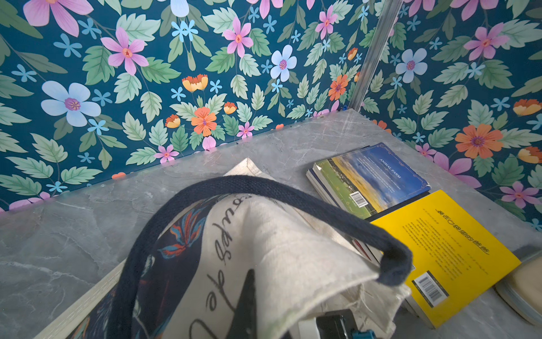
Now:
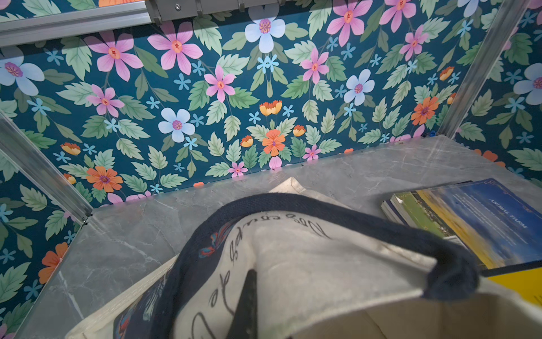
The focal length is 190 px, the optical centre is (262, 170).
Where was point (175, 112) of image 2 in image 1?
[66, 87]
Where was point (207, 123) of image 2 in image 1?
[117, 101]
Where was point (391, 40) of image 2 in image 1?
[308, 17]
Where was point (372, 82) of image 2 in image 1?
[294, 59]
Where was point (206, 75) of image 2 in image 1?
[104, 39]
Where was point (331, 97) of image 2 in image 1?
[258, 73]
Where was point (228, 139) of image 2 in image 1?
[149, 120]
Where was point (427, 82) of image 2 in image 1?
[339, 60]
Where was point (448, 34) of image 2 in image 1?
[352, 17]
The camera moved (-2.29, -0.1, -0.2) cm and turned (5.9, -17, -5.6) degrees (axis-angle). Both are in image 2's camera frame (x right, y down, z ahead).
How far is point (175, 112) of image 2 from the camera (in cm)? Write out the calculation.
In image 1: (66, 87)
Lens distortion: small
Without the rotation = (66, 87) rotated by (-5.9, 17, 5.6) degrees = (167, 111)
Shift in x = 167 - 175 = -8 px, too small to triangulate
Depth by eye ≈ 46.3 cm
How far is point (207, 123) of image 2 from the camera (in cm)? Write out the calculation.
In image 1: (117, 101)
Lens distortion: small
Without the rotation = (117, 101) rotated by (-5.9, 17, 5.6) degrees = (199, 122)
Shift in x = 199 - 207 = -8 px, too small to triangulate
Depth by eye ≈ 49.3 cm
